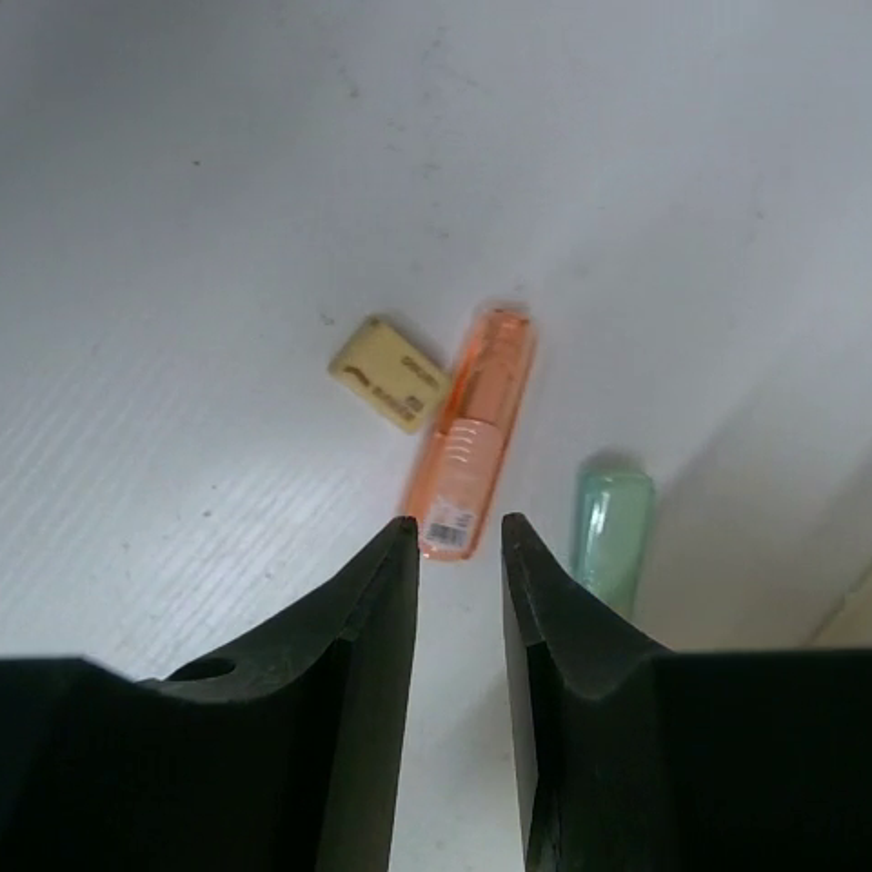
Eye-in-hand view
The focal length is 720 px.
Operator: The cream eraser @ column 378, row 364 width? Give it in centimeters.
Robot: 2.2
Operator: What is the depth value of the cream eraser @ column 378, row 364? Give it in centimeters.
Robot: 21.6
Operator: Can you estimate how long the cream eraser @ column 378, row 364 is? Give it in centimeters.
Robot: 3.3
